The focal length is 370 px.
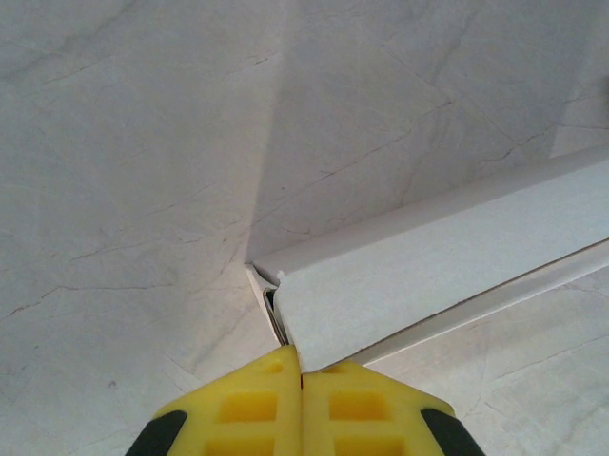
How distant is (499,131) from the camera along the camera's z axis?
254 mm

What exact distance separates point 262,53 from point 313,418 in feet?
0.709

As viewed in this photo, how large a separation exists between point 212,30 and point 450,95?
0.158 meters

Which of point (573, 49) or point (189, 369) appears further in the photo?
point (573, 49)

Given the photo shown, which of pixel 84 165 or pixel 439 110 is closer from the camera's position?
pixel 84 165

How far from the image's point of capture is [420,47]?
0.805ft

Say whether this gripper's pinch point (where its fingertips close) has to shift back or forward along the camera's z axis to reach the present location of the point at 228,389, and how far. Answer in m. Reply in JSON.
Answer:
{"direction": "back", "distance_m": 0.022}

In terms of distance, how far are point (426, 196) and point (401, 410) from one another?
0.198 metres

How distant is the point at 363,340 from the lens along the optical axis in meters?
0.092

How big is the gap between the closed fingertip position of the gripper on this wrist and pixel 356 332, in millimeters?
17

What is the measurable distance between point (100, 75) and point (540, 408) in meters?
0.349

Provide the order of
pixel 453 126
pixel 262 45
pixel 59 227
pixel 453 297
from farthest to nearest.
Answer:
pixel 453 126 > pixel 262 45 > pixel 59 227 > pixel 453 297

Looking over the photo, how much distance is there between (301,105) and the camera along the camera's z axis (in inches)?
9.02

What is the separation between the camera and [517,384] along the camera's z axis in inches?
9.80

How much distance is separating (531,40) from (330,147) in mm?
170

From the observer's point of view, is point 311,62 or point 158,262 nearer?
point 158,262

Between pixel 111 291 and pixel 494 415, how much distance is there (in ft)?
0.829

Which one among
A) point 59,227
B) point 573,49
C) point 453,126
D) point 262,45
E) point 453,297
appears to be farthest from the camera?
point 573,49

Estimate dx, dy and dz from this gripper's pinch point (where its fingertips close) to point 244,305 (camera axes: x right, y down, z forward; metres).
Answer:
(-0.033, 0.009, 0.125)

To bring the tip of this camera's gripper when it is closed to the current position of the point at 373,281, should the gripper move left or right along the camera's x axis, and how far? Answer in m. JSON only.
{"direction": "right", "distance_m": 0.020}

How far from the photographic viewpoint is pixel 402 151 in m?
0.240

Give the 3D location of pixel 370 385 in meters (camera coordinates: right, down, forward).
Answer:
(0.014, 0.030, 0.071)

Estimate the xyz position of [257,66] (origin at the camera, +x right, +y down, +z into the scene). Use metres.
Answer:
(-0.025, -0.098, 0.225)

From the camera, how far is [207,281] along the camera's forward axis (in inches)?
8.47

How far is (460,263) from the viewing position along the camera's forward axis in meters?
0.106

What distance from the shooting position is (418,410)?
62 mm

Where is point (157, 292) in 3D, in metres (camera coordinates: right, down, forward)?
(-0.080, 0.035, 0.210)
